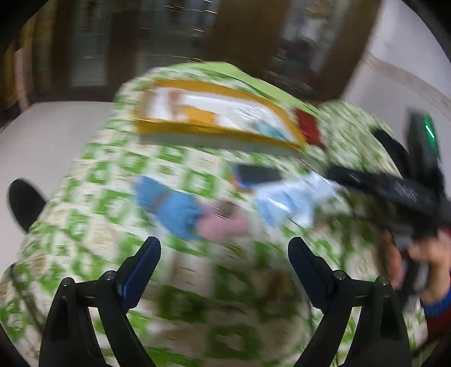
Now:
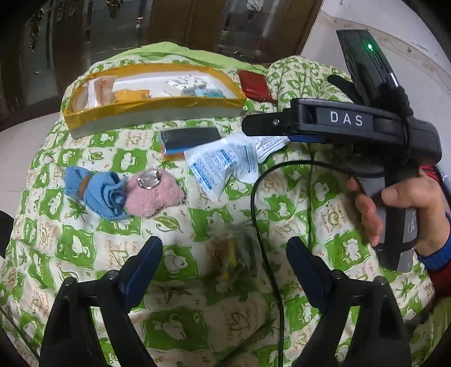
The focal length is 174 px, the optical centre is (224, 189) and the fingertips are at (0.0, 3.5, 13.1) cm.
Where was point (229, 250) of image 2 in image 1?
[283, 281]
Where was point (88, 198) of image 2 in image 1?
[161, 214]
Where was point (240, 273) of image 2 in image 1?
[288, 300]
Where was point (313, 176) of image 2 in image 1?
[352, 227]
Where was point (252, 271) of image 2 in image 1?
[298, 300]
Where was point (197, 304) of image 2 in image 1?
[251, 322]
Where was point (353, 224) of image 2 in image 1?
[379, 272]
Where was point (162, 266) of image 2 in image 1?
[224, 286]
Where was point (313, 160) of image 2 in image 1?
[354, 212]
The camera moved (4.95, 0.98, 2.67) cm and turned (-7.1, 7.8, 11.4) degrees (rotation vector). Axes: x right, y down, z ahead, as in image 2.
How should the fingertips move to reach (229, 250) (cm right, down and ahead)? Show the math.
Same point in image 1: (283, 281)
Lens distortion: too large to triangulate
Depth: about 15.4 cm
Right of the camera: about 0.4 cm
Down from the camera: about 5.6 cm
Offset = (right, down, depth) - fingertips = (0.4, 5.6, 15.4) - (0.0, 3.5, 13.1) = (0.4, 2.1, 2.3) cm
Between the fingers? no
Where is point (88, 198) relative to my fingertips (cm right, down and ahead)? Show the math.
Same point in image 1: (161, 214)
Lens distortion: too large to triangulate
Depth: about 12.4 cm
Right of the camera: about -12.7 cm
Down from the camera: about 0.8 cm
Offset = (right, down, depth) - fingertips = (-12.7, 0.8, 12.4) - (0.0, 3.5, 13.1) = (-12.7, -2.7, -0.7) cm
Between the fingers? no
